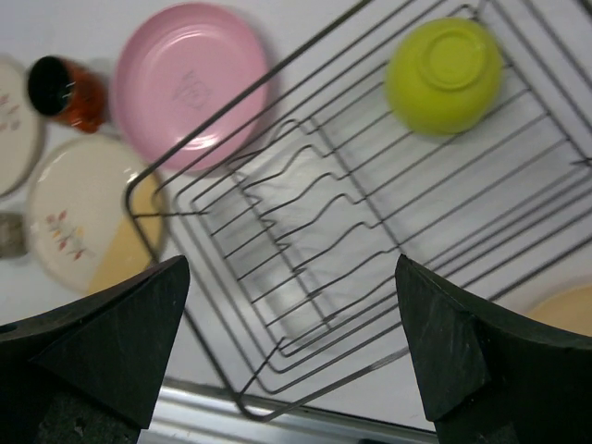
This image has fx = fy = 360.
Q1. To line up with the gripper, should the lime-green bowl at (442, 80) travel right or left across the picture?
[A] left
[B] right
A1. [A]

Q2. In the photo, do the fingertips sit to the right or to the left of the pink plate at (194, 55)?
[A] left
[B] right
A2. [B]

